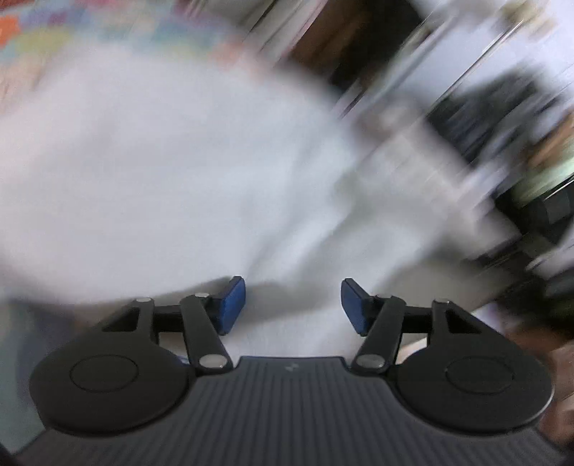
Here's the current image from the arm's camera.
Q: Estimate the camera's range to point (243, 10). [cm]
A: 101.6cm.
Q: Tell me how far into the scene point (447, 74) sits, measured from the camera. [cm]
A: 105.3cm.
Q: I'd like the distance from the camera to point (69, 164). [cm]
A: 15.3cm.
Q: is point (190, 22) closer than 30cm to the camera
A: No.
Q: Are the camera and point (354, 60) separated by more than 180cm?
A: No.
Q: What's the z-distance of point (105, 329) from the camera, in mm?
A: 67mm.
